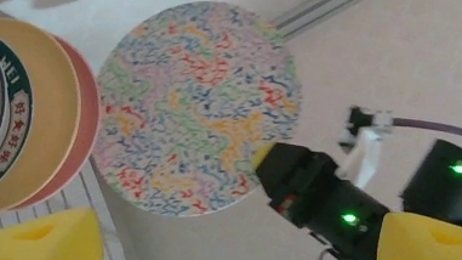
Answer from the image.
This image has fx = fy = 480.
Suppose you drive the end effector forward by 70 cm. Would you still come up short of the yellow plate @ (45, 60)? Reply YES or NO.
NO

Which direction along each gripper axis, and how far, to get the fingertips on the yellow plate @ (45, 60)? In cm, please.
left by 19.7 cm; down by 13.6 cm; forward by 35.2 cm

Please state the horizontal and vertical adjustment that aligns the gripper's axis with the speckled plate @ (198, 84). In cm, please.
left by 5.1 cm; down by 19.0 cm

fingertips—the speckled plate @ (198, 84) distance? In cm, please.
44.9 cm

